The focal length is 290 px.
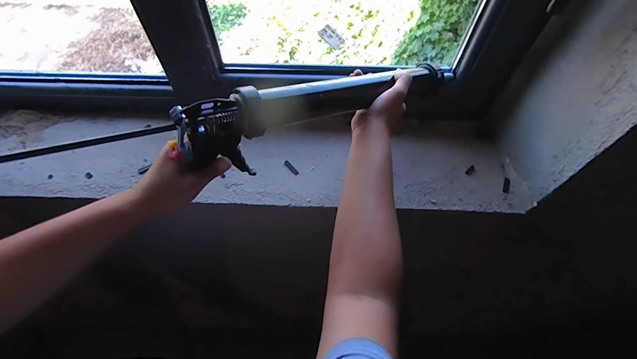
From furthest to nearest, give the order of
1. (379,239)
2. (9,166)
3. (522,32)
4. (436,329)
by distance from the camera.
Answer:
(436,329) → (9,166) → (522,32) → (379,239)

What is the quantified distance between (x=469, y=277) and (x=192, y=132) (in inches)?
89.01

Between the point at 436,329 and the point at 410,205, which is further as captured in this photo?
the point at 436,329

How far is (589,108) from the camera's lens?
16.72 inches

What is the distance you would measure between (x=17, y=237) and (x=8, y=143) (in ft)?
1.56

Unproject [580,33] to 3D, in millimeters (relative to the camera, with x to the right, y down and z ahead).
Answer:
(401, -222, 440)

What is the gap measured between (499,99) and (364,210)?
0.44m

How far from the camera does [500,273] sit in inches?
73.24

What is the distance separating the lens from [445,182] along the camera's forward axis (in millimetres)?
590

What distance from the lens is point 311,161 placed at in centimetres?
60.8

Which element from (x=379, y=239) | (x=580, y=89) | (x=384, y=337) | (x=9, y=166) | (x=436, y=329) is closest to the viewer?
(x=384, y=337)

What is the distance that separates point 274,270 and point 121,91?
0.79 metres

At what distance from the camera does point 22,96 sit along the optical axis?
639 mm

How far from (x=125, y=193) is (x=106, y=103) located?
1.294 ft

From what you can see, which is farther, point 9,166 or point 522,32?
point 9,166

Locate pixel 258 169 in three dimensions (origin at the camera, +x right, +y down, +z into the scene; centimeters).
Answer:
(-12.1, -2.0, 58.7)

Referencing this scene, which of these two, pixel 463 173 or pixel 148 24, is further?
pixel 463 173

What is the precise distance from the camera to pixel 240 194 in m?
0.56

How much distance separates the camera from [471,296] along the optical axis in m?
2.04

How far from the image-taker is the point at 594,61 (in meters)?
0.42

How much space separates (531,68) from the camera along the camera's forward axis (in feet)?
1.76

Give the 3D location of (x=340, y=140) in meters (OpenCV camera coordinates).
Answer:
(0.049, -0.087, 0.640)

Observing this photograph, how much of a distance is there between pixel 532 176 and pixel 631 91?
193 millimetres
